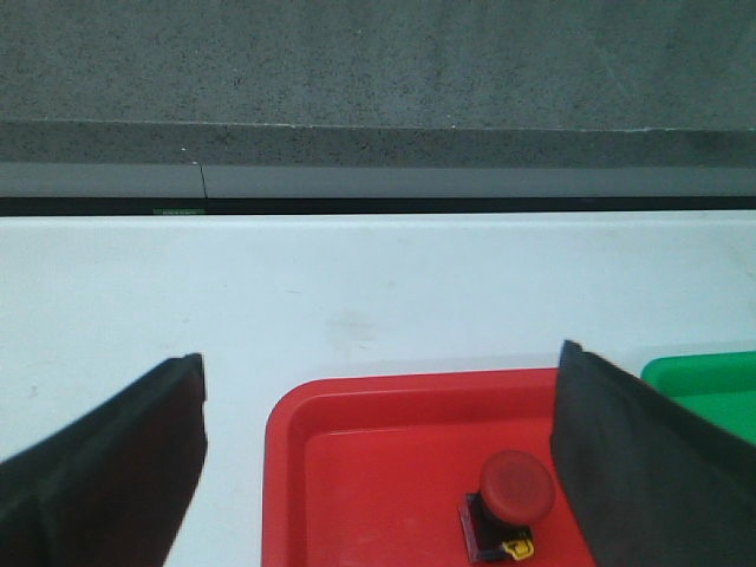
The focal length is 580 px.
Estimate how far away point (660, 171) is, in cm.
53.5
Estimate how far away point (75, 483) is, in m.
0.070
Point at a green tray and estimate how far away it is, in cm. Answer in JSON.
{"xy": [715, 384], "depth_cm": 43.4}
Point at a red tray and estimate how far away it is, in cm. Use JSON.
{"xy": [373, 460], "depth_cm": 37.4}
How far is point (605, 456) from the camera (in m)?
0.095
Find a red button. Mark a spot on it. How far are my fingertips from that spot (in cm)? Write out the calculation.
Where the fingertips would meet: pixel (376, 425), depth ~ 11.6 cm
Red button: pixel (517, 490), depth ~ 29.1 cm
Forward = object depth - fingertip depth = 29.1 - 11.6 = 17.5 cm
Right of the fingertips ~ 7.0 cm
Down from the fingertips ~ 8.2 cm
Distance = sqrt(forward**2 + right**2 + down**2) = sqrt(17.5**2 + 7.0**2 + 8.2**2) = 20.6 cm
